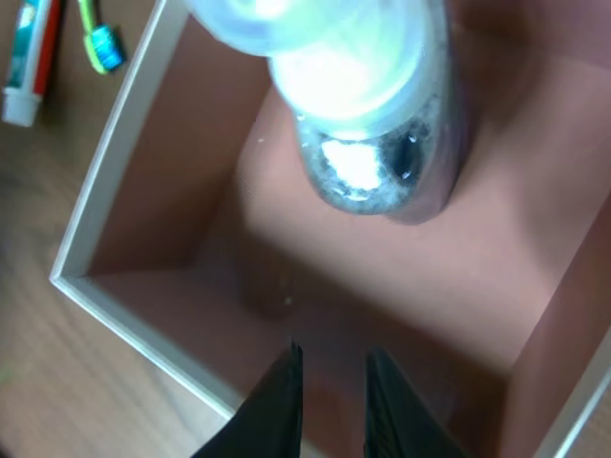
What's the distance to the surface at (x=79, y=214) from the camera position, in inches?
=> 7.1 inches
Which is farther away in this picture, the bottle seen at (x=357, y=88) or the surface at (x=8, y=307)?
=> The surface at (x=8, y=307)
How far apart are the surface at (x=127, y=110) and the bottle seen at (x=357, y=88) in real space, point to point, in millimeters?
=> 116 millimeters
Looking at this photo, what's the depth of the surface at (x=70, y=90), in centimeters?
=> 31.0 centimeters
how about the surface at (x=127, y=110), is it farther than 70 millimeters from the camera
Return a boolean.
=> True
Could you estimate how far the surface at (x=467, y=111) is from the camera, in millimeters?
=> 204 millimeters
